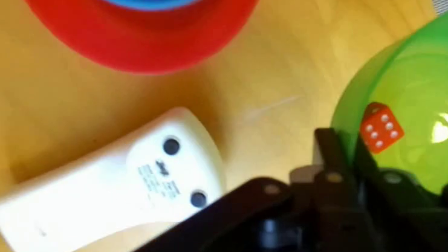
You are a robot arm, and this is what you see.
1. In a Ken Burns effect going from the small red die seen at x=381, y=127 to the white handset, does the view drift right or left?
Left
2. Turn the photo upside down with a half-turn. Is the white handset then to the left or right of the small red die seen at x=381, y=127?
Right
